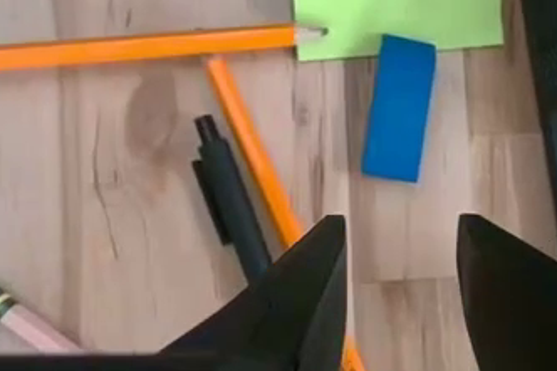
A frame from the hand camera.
* **the small blue block seen at (396, 106) offset from the gripper tips along pointing direction:** 8cm
